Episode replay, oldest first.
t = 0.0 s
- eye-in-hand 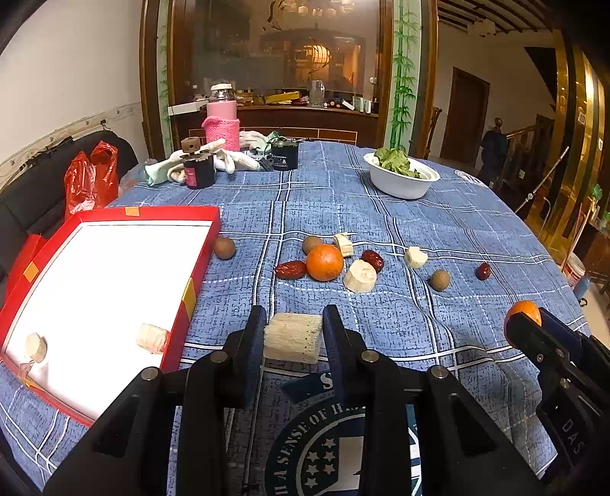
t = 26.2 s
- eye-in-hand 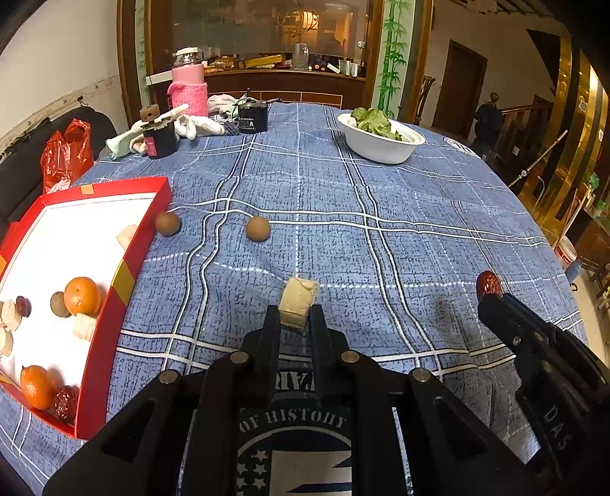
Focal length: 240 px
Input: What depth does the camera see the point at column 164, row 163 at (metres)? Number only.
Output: 0.300
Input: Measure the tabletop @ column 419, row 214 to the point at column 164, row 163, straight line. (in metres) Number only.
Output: 0.360
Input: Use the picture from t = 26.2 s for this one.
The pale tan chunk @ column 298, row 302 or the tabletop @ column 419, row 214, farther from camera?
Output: tabletop
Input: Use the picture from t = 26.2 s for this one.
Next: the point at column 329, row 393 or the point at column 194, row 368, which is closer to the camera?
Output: point at column 329, row 393
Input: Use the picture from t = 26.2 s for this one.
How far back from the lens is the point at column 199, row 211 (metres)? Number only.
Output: 0.223
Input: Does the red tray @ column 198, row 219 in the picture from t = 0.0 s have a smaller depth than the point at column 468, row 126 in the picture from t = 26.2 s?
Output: yes
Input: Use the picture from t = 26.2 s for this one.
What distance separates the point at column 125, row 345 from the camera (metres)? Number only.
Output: 0.124
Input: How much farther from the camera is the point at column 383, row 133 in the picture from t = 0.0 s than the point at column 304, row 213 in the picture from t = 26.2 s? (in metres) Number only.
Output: 0.830
